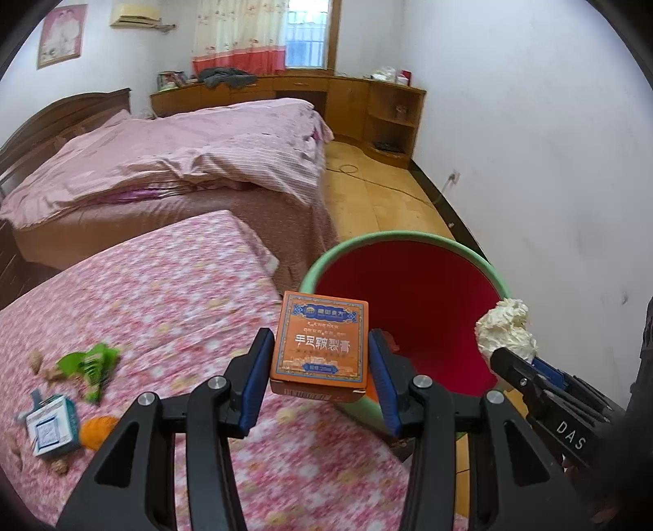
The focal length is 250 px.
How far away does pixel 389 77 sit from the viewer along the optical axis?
1784 millimetres

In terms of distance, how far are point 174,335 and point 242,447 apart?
12.5 cm

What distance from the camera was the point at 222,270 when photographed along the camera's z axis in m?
0.275

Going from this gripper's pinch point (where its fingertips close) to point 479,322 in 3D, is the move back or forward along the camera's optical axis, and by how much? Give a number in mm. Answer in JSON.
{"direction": "forward", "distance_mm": 40}

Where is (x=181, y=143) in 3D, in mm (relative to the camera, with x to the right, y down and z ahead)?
(-614, -548, 860)

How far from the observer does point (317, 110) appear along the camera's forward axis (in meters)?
2.468

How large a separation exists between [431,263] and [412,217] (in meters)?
1.299

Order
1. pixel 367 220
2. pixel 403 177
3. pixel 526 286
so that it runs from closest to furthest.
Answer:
pixel 526 286
pixel 367 220
pixel 403 177

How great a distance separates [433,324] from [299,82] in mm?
2885

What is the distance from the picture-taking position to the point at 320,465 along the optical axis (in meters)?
0.141

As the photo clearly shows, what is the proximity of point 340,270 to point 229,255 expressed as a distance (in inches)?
5.41

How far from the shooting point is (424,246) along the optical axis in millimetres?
313

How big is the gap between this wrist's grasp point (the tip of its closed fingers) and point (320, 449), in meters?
0.099

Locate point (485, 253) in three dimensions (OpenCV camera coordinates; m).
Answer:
(0.838, -0.084, 1.102)

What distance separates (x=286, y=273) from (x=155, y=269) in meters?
0.492

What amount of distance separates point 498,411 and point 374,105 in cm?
264.4

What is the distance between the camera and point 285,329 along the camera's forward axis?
114 mm

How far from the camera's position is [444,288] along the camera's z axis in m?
0.328

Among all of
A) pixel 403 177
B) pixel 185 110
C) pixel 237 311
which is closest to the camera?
pixel 237 311

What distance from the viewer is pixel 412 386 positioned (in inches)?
2.85

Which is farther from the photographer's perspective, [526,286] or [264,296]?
[526,286]

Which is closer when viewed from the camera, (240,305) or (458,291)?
(240,305)

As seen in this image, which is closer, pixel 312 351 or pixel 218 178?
pixel 312 351

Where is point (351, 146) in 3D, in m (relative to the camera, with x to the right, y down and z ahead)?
(0.308, -1.357, 2.524)

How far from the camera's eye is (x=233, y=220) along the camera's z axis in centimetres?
36.1

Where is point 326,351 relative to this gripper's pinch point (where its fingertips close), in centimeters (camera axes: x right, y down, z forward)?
(0.2, 0.2, -2.0)

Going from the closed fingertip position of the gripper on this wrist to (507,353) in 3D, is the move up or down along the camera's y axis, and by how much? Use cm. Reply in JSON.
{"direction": "down", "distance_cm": 2.3}
